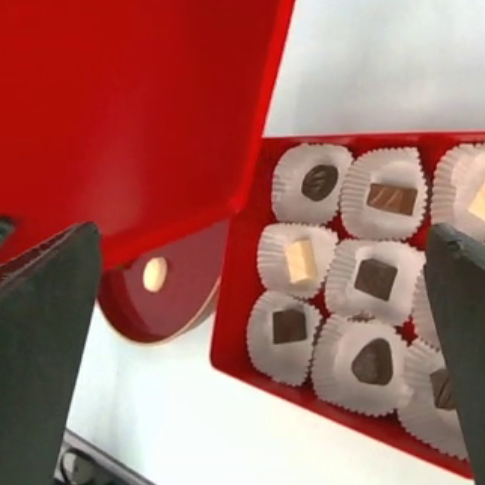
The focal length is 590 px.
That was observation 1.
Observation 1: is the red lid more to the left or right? left
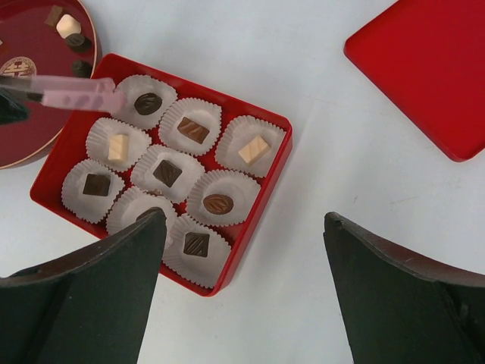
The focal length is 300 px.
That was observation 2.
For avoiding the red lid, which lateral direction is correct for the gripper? left
